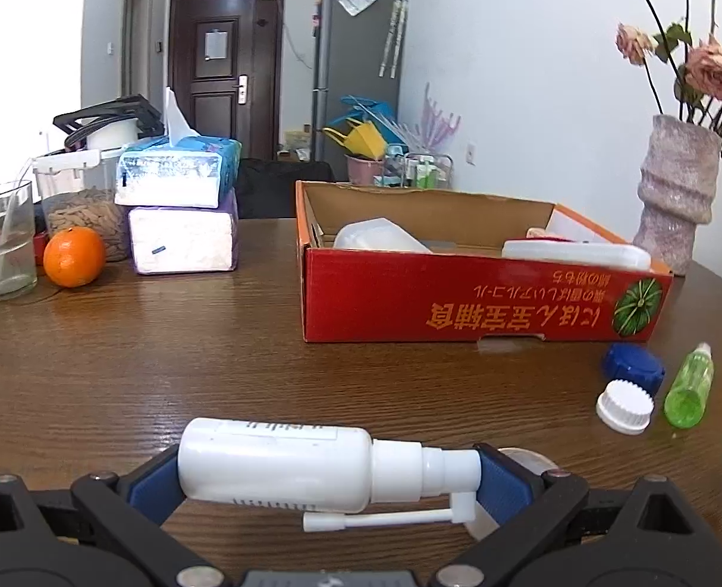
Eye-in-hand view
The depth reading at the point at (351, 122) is 2595 millimetres.
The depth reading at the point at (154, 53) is 3373 millimetres.
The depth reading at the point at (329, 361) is 286 millimetres.
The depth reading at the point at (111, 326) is 301 millimetres.
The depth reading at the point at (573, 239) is 478 millimetres.
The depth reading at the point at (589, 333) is 337 millimetres.
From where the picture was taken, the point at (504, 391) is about 271 millimetres away.
